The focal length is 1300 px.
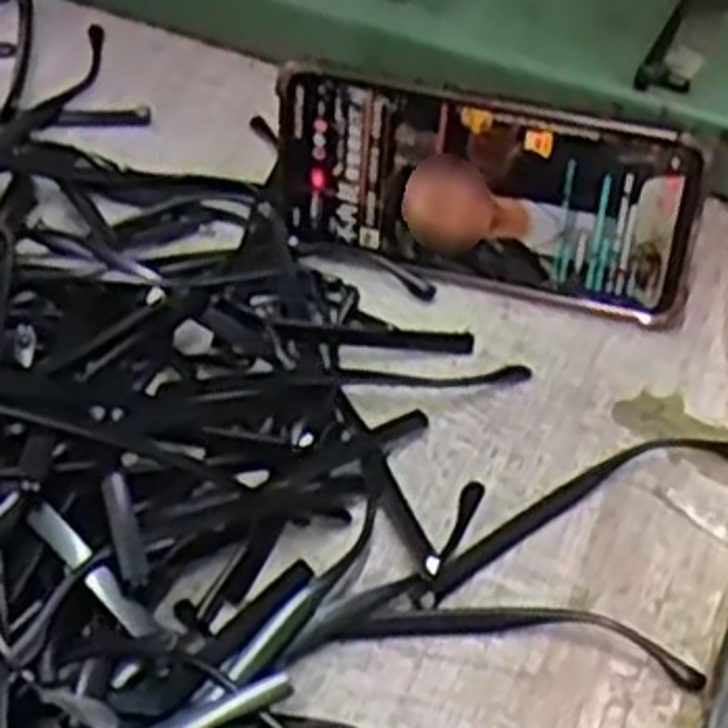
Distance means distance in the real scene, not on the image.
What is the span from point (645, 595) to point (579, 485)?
0.048m

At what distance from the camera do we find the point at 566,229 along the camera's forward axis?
49.1cm

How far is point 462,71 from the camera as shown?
563 mm

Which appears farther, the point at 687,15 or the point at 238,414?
the point at 687,15

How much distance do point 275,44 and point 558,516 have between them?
0.273 meters

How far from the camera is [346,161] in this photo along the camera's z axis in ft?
1.657

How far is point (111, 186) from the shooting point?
21.99 inches

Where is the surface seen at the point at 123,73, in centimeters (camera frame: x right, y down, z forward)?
(-11.1, -13.5, 61.4)

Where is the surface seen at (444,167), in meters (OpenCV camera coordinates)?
(0.030, -0.074, 0.490)

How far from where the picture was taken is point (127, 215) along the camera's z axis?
0.554 metres

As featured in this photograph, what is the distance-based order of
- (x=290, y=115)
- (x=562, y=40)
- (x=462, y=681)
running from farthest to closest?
(x=562, y=40) > (x=290, y=115) > (x=462, y=681)

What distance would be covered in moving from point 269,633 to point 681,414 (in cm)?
17.1

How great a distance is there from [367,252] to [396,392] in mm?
67

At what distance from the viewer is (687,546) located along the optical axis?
0.442 metres

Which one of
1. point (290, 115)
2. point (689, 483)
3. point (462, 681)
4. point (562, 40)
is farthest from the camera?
point (562, 40)

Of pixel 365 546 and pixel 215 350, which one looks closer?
pixel 365 546

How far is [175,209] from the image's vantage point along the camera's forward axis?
553 millimetres

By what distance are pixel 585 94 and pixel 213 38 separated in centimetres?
18.7

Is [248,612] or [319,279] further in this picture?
[319,279]

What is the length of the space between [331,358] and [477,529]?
90mm

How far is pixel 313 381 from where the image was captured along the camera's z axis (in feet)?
1.585

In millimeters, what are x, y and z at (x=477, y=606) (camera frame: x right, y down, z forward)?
(37, 80, 426)

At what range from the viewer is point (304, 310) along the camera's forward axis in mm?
503
